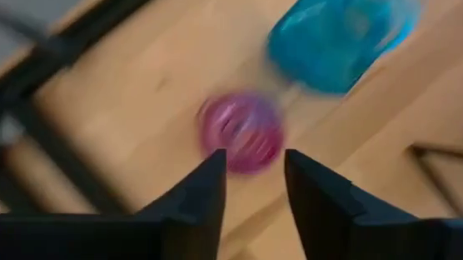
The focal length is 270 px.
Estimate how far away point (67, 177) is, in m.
0.241
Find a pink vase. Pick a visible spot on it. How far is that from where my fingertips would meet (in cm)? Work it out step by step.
Where the fingertips would meet: pixel (254, 160), depth ~ 11.0 cm
Pink vase: pixel (241, 130), depth ~ 25.5 cm
Ahead = object depth - fingertip depth = 25.5 - 11.0 = 14.5 cm
Right of the fingertips ~ 0.1 cm
Down from the fingertips ~ -0.3 cm
Total distance = sqrt(ahead**2 + right**2 + down**2) = sqrt(14.5**2 + 0.1**2 + (-0.3)**2) = 14.5 cm
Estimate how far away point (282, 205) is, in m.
0.270
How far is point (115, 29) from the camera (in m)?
0.253
